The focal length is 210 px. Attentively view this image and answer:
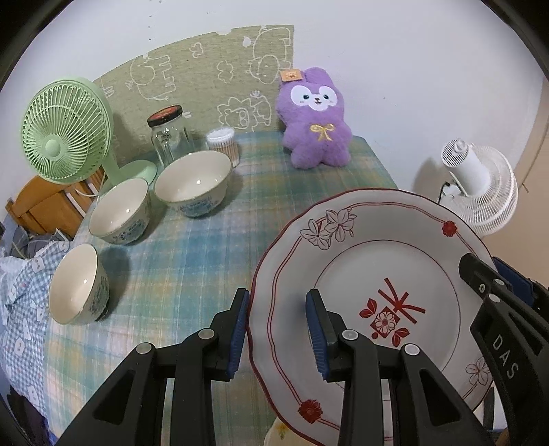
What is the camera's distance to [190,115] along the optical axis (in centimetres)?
40.8

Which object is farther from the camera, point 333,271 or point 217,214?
point 217,214

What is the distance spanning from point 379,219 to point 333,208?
1.48 inches

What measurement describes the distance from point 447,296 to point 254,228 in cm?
25.4

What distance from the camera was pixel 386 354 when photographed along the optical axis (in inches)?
2.73

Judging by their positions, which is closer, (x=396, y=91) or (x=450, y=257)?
(x=450, y=257)

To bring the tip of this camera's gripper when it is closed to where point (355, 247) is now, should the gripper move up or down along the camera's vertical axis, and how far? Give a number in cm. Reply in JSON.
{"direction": "up", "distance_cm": 2.8}

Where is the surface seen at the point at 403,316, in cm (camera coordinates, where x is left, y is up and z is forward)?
(-8.8, -5.4, 12.1)

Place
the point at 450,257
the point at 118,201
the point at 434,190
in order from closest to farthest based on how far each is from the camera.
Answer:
the point at 450,257
the point at 118,201
the point at 434,190

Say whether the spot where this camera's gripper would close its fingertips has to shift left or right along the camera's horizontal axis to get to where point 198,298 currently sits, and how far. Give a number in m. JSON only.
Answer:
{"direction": "left", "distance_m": 0.098}

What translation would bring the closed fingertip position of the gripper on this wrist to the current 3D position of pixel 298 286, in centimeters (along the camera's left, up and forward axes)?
(-1.4, 0.5, -0.3)

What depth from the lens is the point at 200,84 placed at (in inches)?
13.76

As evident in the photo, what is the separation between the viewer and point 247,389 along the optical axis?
0.587ft

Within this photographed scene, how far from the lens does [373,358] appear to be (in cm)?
6.3

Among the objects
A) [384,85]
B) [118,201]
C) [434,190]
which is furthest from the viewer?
[434,190]

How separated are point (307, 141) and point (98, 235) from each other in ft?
1.24

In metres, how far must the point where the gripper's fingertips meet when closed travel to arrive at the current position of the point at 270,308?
0.02

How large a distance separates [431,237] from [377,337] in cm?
8.5

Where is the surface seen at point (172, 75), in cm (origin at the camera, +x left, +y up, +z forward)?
(22.9, 36.0, 31.5)

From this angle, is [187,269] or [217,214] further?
[217,214]

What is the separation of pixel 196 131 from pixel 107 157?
228mm

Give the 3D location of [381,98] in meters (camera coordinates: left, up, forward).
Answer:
(-0.257, 0.347, 0.387)

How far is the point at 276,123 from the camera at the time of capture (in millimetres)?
451

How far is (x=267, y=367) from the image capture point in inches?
3.73

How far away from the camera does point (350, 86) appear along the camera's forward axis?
1.218ft

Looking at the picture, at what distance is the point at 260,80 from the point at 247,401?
54.6 cm

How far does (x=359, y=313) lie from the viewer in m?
0.12
